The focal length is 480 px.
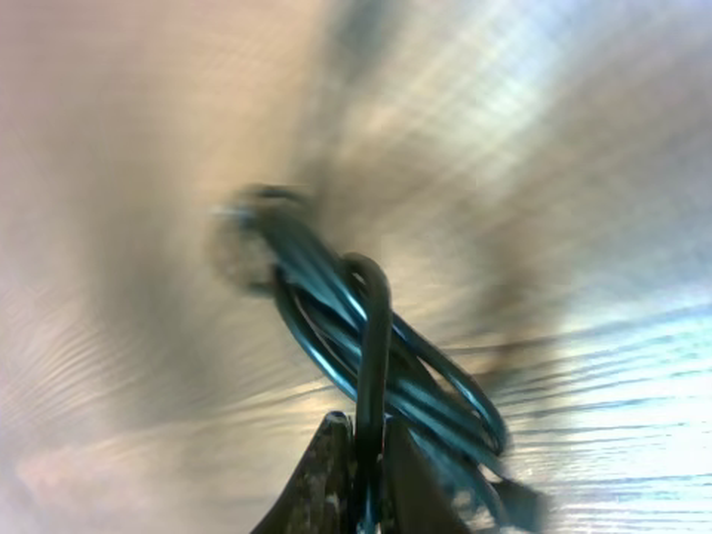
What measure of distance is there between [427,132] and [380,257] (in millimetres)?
58

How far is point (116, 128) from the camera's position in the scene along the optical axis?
276 mm

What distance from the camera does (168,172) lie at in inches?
10.44

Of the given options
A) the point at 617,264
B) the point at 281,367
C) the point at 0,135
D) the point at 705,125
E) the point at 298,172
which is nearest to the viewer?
the point at 705,125

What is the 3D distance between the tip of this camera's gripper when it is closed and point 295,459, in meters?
0.225

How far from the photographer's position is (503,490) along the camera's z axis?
0.217m

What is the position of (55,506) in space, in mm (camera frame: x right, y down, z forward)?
(-377, 302, 620)

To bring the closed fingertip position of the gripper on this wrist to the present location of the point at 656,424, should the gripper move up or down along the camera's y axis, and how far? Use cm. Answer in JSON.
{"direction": "down", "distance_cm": 2.3}

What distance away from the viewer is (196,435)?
0.355 m

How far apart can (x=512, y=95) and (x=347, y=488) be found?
0.136 meters

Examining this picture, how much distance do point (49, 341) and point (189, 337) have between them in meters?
0.207

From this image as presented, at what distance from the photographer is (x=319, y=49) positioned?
0.189 m

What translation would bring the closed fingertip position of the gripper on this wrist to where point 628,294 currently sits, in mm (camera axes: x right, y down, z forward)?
(89, -25, 64)

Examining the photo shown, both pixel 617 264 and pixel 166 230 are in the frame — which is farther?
pixel 166 230

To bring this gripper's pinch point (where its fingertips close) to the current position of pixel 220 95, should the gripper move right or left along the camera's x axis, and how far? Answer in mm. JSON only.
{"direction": "left", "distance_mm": 67}

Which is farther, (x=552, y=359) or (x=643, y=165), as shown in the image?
(x=552, y=359)

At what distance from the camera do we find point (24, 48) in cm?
29.6

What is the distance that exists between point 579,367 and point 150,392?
1.022 feet

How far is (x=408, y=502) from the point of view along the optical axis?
6.1cm

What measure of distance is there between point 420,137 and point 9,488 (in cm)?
82.6

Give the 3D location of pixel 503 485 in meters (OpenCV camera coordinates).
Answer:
(0.068, 0.100, 0.218)

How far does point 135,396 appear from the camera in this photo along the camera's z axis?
15.20 inches

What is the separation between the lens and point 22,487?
66.5cm

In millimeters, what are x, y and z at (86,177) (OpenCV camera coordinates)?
(-169, -57, 309)

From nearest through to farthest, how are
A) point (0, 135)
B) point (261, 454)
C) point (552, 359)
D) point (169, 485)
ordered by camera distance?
point (552, 359)
point (261, 454)
point (0, 135)
point (169, 485)

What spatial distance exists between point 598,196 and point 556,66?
0.143 ft

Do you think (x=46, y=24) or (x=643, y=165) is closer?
(x=643, y=165)
